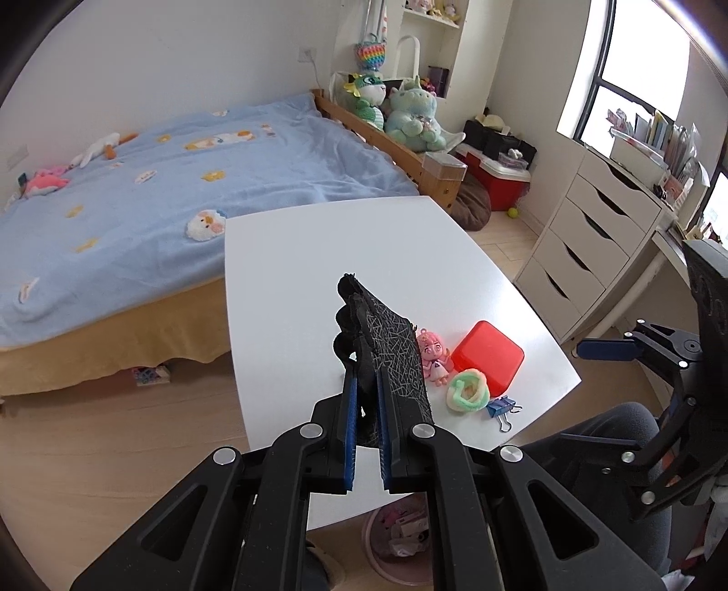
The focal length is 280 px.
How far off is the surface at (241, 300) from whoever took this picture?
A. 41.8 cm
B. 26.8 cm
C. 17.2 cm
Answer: B.
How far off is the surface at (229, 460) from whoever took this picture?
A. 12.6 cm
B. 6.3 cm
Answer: B.
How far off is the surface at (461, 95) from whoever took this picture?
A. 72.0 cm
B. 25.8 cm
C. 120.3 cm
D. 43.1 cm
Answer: C.
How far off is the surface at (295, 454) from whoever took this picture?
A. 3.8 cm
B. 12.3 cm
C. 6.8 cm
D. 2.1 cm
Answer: C.
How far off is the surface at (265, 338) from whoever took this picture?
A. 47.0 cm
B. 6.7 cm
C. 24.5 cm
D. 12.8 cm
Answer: C.
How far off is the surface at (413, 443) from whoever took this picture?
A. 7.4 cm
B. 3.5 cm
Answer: A.
